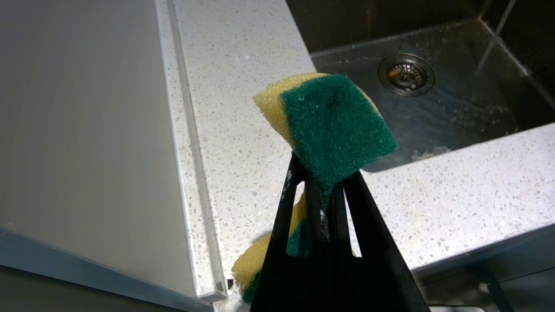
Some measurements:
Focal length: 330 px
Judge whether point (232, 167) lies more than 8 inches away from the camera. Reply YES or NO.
YES

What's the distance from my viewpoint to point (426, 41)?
27.9 inches

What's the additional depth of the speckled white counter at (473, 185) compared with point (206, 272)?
2.1 inches

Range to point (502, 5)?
26.4 inches

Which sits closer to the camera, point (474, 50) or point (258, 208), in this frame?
point (258, 208)

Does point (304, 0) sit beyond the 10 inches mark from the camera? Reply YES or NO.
YES

